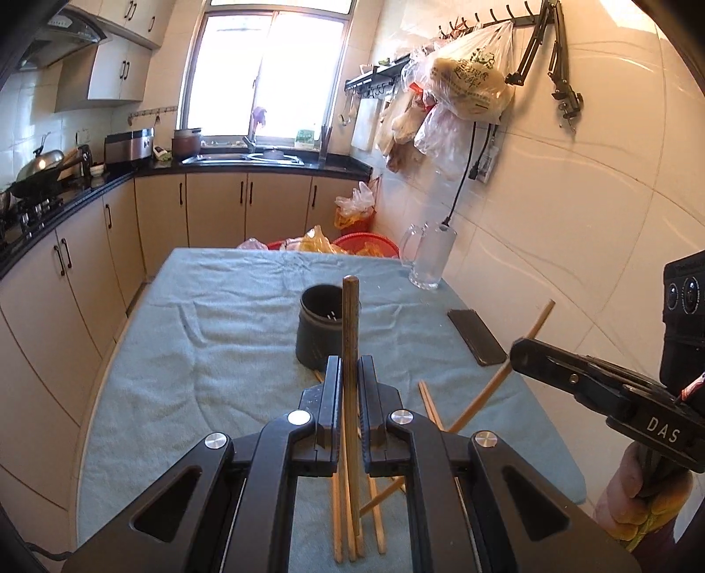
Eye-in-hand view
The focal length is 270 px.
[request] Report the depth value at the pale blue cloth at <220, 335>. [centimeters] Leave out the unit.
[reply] 38.9
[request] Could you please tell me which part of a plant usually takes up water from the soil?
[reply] The roots usually take up water from the soil.
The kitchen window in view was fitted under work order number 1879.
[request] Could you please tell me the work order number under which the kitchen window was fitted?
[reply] The kitchen window was fitted under work order number 1879.
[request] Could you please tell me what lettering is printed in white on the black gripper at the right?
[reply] The letters "DAS"
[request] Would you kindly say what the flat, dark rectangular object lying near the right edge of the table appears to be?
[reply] A mobile phone
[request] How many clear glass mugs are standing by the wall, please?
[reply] There is one clear glass mug.
